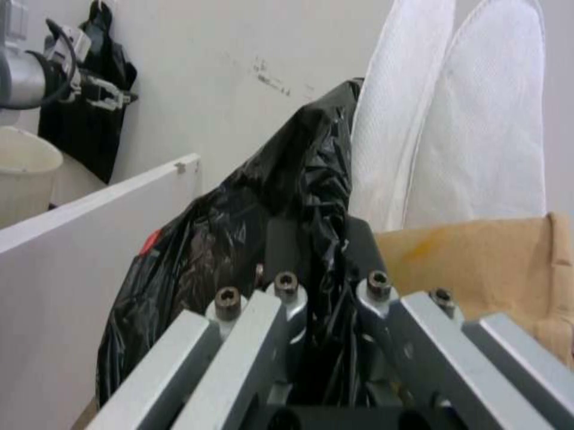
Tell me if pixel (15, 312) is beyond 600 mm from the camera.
No.
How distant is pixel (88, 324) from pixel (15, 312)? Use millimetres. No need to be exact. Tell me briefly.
My estimate is 194 mm.
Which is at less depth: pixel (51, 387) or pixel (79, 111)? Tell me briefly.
Pretty sure it's pixel (51, 387).
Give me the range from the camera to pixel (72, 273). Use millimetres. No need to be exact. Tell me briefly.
Approximately 435 mm.
